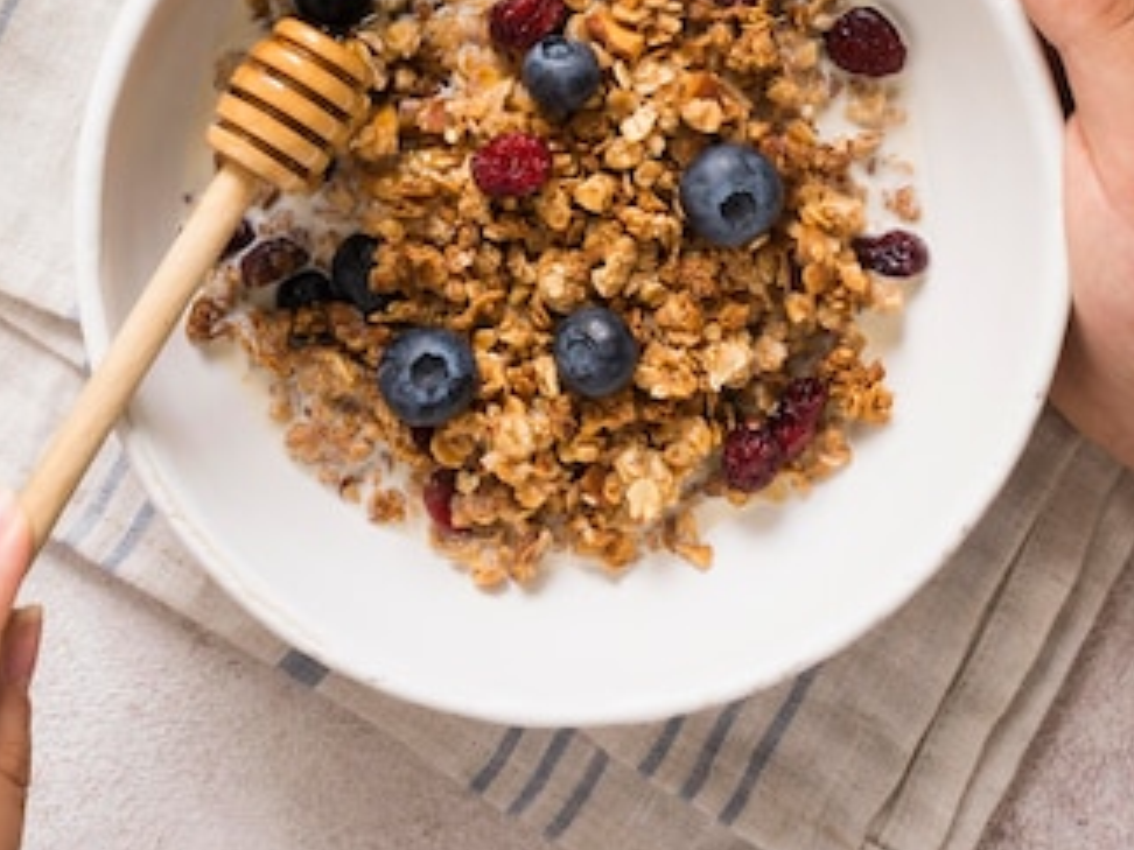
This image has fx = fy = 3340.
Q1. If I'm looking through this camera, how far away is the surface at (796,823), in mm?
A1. around 610 mm

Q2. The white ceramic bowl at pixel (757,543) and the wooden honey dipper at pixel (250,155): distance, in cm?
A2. around 11.3 cm

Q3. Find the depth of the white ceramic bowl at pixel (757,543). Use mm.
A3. around 575 mm

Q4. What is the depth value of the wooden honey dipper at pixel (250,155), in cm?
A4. around 54.8 cm

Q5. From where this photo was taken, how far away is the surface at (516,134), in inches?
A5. around 22.1 in

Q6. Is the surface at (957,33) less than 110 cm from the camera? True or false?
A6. true

